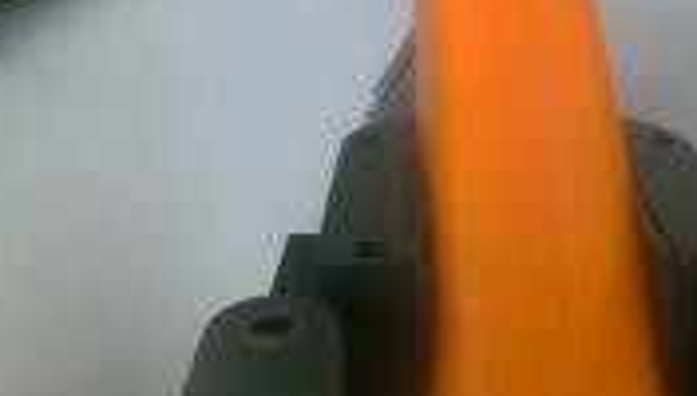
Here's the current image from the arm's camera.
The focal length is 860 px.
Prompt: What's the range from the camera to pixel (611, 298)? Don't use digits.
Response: three inches

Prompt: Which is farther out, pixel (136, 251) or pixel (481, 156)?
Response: pixel (136, 251)

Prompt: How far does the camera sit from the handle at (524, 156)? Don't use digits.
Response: three inches

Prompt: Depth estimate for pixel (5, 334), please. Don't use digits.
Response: eight inches

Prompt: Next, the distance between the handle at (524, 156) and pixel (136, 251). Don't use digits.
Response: five inches

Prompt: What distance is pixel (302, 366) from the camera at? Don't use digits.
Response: three inches

